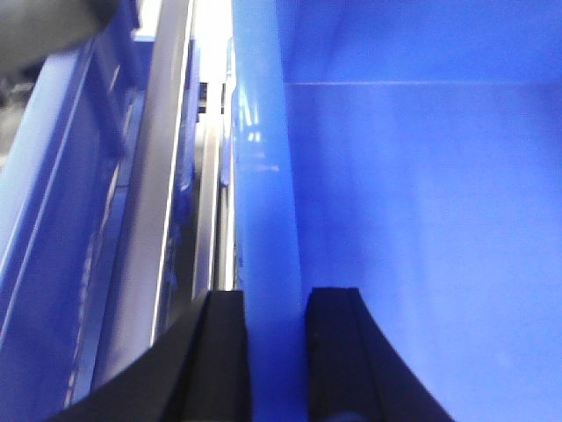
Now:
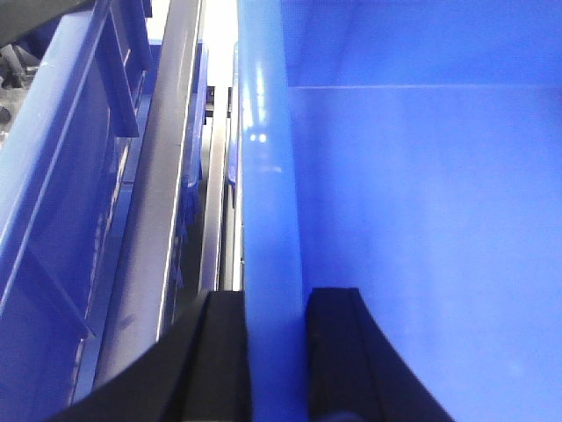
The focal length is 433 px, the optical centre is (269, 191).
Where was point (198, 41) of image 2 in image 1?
[190, 39]
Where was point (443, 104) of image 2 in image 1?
[437, 110]
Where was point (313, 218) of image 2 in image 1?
[305, 228]
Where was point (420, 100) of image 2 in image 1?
[414, 106]
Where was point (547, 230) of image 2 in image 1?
[537, 239]
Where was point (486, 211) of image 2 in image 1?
[477, 220]
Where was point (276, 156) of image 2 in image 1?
moved
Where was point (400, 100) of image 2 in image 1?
[395, 106]
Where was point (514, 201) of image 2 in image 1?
[505, 210]
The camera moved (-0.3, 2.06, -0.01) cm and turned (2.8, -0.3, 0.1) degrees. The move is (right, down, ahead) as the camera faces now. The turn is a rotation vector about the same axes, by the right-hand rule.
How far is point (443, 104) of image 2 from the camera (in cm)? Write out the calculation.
Same point in image 1: (437, 110)
Lens distortion: small
Corrected for the turn = (437, 110) rotated by (-2.8, 0.3, -0.1) degrees = (438, 131)
Shift in y = 131 − 104 = 27 px
Pixels from centre = 131 − 191 = -60 px
Depth = (focal length × move down − pixels from centre × move ahead) / shift = (433 × 2.06 − (-60) × (-0.01)) / 27 = (891.98 − 0.6) / 27 = 891.38 / 27 = 33.0 cm
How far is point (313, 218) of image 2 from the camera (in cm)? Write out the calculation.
Same point in image 1: (305, 228)
Lens distortion: small
Corrected for the turn = (305, 228) rotated by (-2.8, 0.3, -0.1) degrees = (308, 249)
Shift in y = 249 − 218 = 31 px
Pixels from centre = 249 − 191 = 58 px
Depth = (focal length × move down − pixels from centre × move ahead) / shift = (433 × 2.06 − 58 × (-0.01)) / 31 = (891.98 − (-0.58)) / 31 = 892.56 / 31 = 28.8 cm
